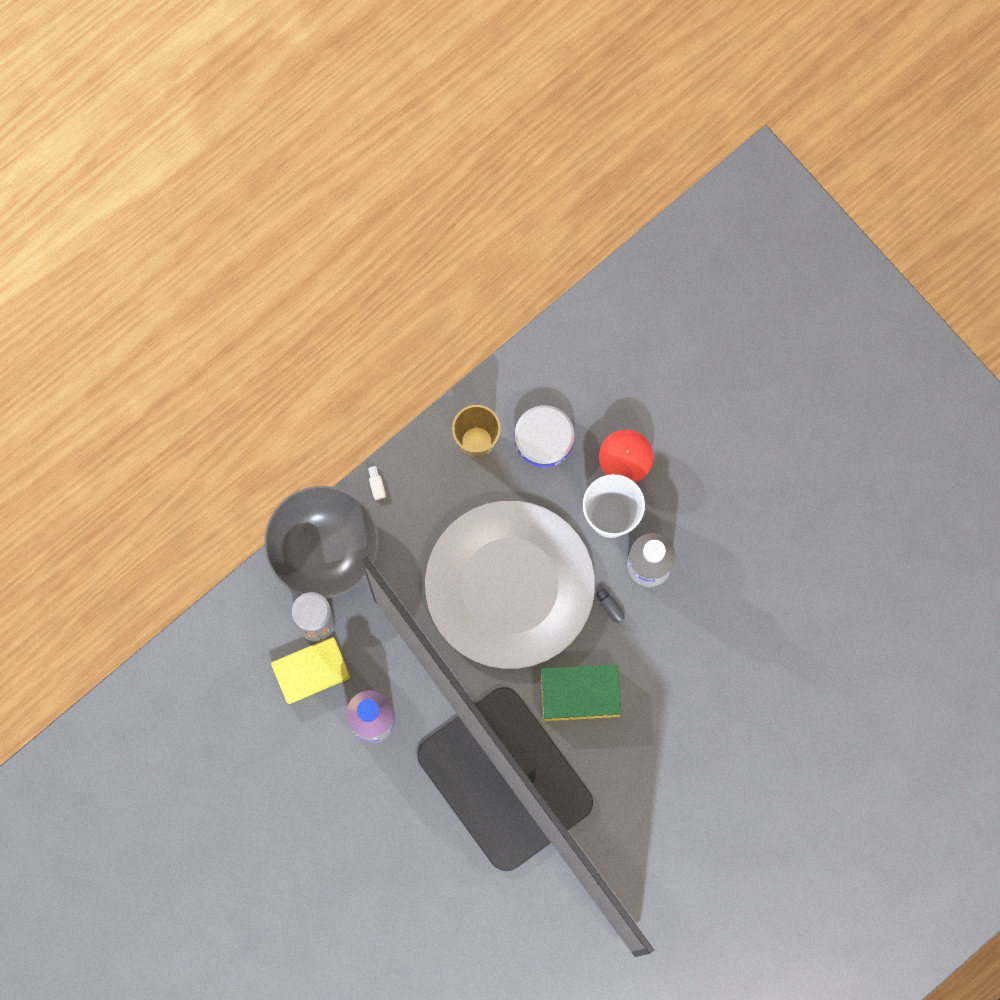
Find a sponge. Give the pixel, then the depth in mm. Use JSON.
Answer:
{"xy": [580, 692], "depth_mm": 3887}

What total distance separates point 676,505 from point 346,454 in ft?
3.540

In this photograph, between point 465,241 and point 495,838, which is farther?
point 465,241

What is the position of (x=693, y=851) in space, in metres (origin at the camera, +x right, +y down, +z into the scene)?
(0.271, 0.492, 3.885)

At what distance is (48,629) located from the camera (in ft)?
15.929

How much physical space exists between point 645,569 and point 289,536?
1.687ft

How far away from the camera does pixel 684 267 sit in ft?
13.224

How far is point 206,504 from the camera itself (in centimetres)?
489.4

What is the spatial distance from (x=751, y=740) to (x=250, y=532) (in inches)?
50.65

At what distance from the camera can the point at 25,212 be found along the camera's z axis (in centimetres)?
498.5

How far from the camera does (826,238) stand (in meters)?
4.038

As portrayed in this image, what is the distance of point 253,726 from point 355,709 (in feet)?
0.646

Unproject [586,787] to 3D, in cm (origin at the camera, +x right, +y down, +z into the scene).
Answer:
(12.1, 40.3, 389.2)

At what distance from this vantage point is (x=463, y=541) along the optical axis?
3950mm

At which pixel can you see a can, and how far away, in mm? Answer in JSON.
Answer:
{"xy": [313, 617], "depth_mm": 3807}

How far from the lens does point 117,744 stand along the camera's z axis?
3.910 metres

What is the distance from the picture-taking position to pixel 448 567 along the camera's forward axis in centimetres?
394.3

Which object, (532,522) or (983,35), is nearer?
(532,522)
